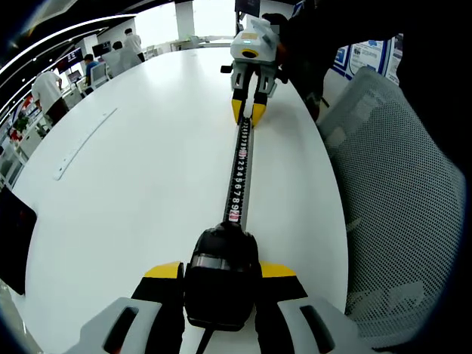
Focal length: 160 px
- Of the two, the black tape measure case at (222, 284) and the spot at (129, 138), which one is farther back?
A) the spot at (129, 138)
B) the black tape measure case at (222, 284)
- A
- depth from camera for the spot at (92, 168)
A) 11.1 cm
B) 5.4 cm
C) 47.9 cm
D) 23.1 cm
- D
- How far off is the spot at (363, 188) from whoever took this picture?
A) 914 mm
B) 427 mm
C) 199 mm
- C
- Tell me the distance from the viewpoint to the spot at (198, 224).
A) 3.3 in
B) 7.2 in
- B
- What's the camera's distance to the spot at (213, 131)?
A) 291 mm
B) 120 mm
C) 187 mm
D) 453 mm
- A
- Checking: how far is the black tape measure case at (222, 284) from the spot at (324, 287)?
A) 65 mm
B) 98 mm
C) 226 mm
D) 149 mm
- D
